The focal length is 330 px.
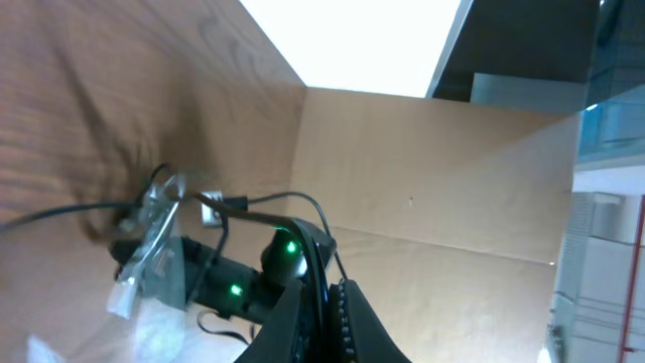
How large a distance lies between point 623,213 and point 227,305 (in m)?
3.398

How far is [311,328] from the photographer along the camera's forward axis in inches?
3.17

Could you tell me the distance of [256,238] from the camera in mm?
815

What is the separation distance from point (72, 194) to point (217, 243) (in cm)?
32.3

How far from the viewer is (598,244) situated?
105.71 inches

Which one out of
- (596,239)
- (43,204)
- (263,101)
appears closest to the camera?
(43,204)

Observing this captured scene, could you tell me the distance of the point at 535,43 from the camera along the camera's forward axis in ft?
3.135

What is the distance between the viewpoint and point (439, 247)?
36.20 inches

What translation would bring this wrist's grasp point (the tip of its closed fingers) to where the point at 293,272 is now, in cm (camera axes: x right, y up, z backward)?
(-3.1, -6.0, -24.2)

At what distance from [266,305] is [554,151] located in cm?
89.0

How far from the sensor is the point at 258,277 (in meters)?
0.359

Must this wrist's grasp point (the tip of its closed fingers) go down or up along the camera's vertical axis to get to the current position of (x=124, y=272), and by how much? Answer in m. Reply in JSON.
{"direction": "down", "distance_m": 0.054}

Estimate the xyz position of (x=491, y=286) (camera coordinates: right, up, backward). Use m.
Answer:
(0.457, -0.288, -0.893)

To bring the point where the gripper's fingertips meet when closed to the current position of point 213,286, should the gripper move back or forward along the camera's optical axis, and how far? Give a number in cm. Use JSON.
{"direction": "forward", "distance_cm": 24.6}

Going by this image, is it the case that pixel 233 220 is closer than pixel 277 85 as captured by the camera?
Yes

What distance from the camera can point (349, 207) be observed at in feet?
3.173

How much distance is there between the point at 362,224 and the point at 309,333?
89.0cm

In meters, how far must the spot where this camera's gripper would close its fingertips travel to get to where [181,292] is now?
0.276

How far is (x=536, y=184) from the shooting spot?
88.1 cm

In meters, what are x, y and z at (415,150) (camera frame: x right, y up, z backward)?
(0.261, 0.089, -0.941)

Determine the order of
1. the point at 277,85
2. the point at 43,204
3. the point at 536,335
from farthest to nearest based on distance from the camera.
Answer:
the point at 536,335 → the point at 277,85 → the point at 43,204

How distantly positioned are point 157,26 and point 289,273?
0.327 metres

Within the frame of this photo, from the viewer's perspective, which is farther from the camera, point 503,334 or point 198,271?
point 503,334

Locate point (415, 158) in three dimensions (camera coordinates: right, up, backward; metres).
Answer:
(0.260, 0.066, -0.940)

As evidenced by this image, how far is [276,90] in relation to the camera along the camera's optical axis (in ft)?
2.568

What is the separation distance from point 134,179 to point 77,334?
175 mm

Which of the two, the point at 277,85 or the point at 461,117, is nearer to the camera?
the point at 277,85
